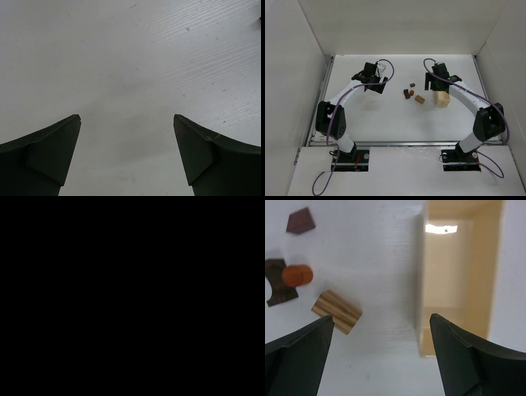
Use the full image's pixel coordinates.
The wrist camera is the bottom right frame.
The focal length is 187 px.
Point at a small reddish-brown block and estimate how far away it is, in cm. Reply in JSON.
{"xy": [299, 220], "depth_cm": 23.3}
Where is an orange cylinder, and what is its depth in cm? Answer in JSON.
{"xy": [297, 274], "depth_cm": 23.7}
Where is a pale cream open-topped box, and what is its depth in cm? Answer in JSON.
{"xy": [459, 269], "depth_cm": 25.1}
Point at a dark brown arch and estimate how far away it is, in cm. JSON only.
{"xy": [277, 280], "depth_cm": 25.6}
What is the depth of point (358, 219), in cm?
24.7
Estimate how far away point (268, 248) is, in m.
0.261
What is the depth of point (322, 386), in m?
0.299
